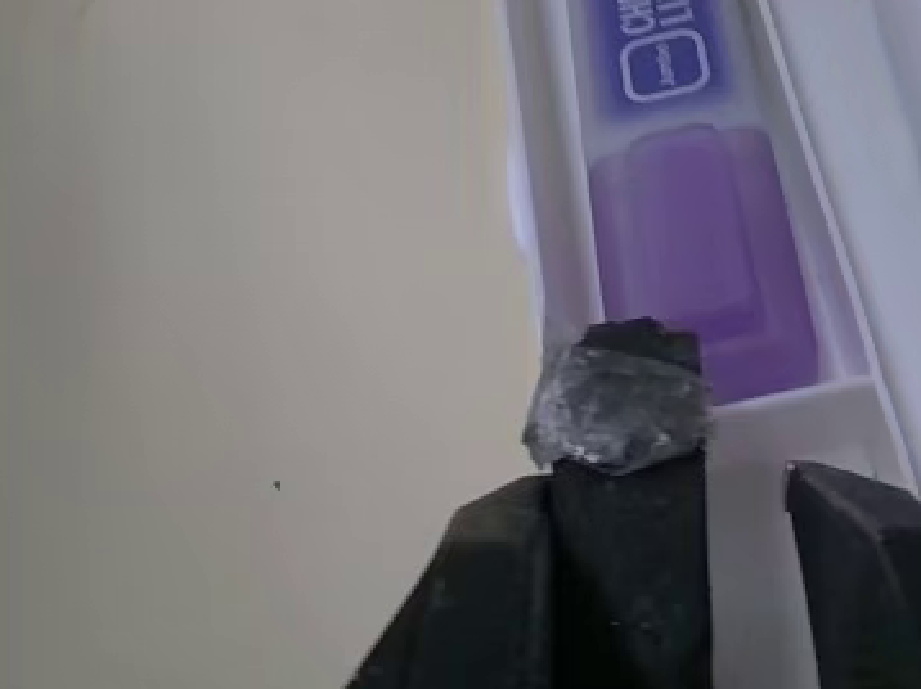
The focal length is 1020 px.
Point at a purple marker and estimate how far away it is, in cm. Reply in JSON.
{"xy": [695, 245], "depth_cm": 12.9}
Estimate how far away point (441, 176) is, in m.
0.164
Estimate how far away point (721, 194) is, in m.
0.131
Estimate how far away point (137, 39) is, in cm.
19.1
